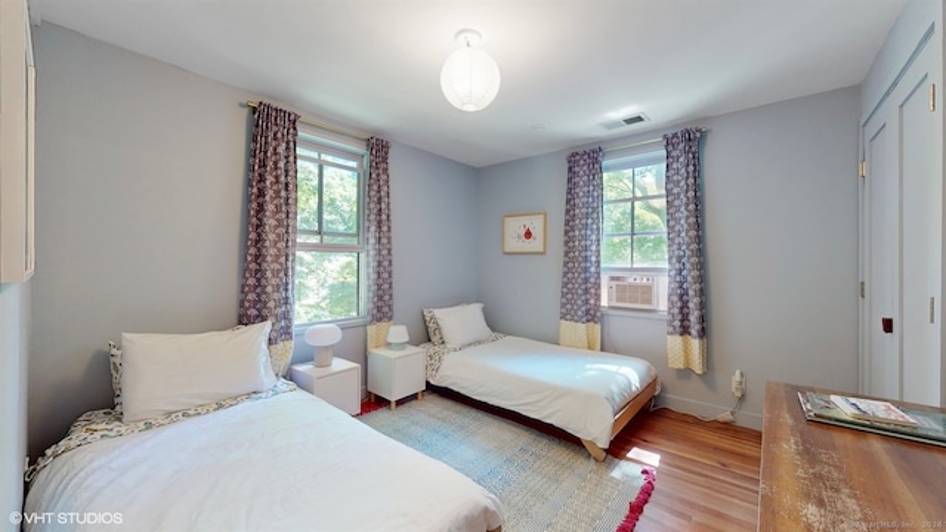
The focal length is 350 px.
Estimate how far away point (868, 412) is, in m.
1.100
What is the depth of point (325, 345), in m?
2.709
